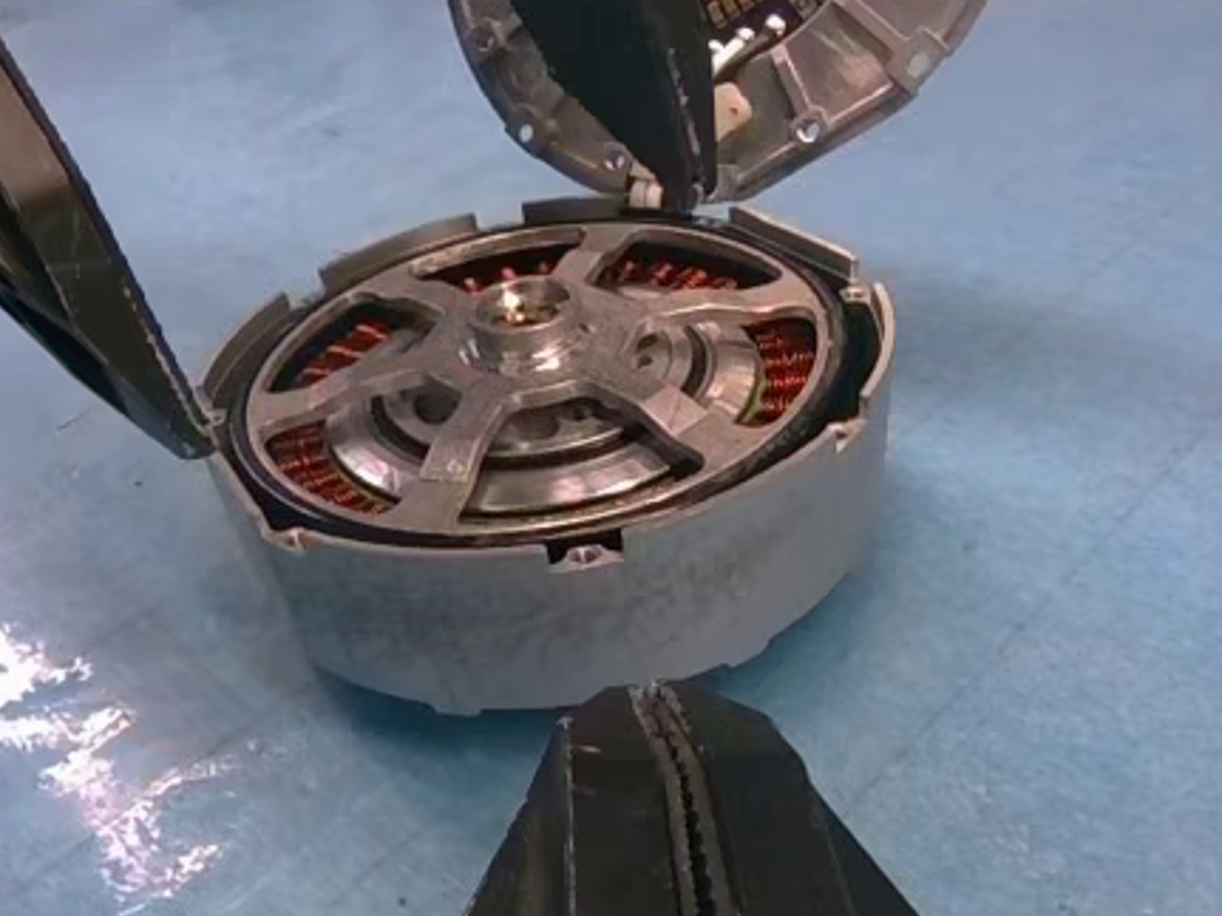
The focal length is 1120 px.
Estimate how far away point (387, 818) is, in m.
0.146
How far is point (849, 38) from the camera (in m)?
0.171
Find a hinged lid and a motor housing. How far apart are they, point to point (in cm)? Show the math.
Hinged lid: pixel (871, 29), depth ≈ 16.8 cm
Motor housing: pixel (562, 613), depth ≈ 13.2 cm
Difference across the image ≈ 10.0 cm
Depth difference = 16.8 - 13.2 = 3.6 cm
Total distance = sqrt(difference across the image^2 + depth difference^2) = sqrt(10.0^2 + 3.6^2) = 10.6 cm
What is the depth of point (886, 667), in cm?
15.0
